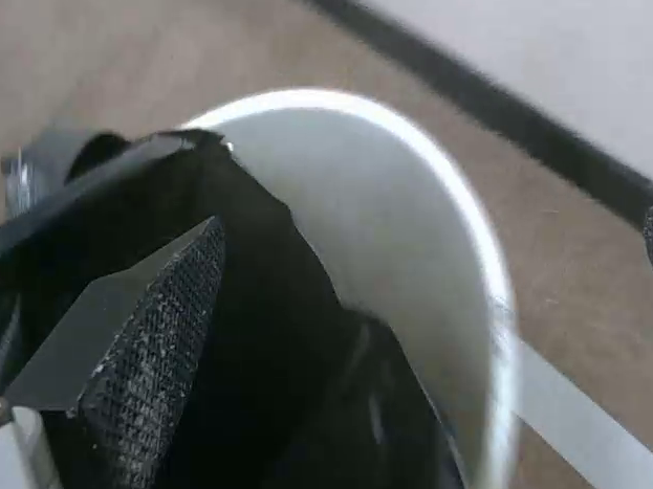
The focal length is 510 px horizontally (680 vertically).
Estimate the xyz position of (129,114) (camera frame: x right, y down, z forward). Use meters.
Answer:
(-0.284, -0.143, 0.779)

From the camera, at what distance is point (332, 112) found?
333mm

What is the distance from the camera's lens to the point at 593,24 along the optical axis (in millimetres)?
426

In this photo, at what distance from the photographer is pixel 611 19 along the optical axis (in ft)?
1.340

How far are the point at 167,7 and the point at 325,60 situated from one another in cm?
30.1

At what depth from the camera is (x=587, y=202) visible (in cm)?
54.7

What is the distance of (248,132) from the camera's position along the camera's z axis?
0.345m

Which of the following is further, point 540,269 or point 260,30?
point 260,30

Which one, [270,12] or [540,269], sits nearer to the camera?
[540,269]

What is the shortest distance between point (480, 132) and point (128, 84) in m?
0.534

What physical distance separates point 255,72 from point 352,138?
18.69 inches

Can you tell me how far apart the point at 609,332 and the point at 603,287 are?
39 mm

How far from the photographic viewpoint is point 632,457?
16.65 inches

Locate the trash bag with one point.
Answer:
[308,364]

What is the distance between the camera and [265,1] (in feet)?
2.780

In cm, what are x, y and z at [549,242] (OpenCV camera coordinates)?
(25.1, -0.1, 54.5)

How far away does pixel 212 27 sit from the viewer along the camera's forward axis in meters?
0.836
